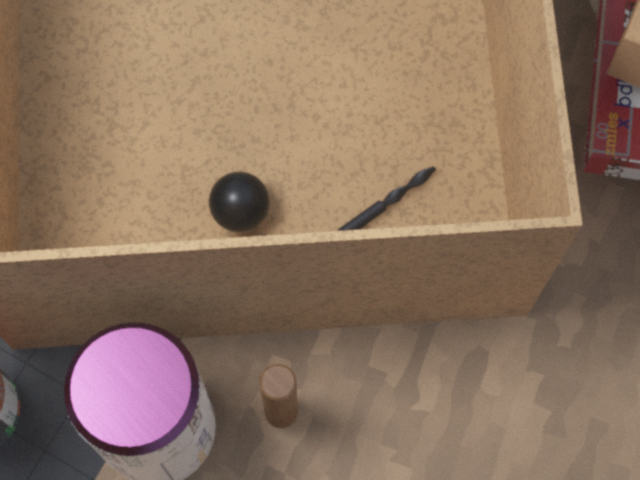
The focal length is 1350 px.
The point at (x=249, y=269) and the point at (x=520, y=198) differ in depth, and the closer of them is the point at (x=249, y=269).
Measured in 3D, the distance from the can at (x=140, y=402) to the point at (x=520, y=198) is 25 centimetres.
The ball at (x=239, y=201) has a depth from the camera of 77 centimetres.
Of the can at (x=140, y=402) and the point at (x=464, y=66), the more distant from the viewpoint is the point at (x=464, y=66).
The camera's distance to the point at (x=313, y=49) is greater than its distance to the cylinder at (x=279, y=395) by 15 centimetres.
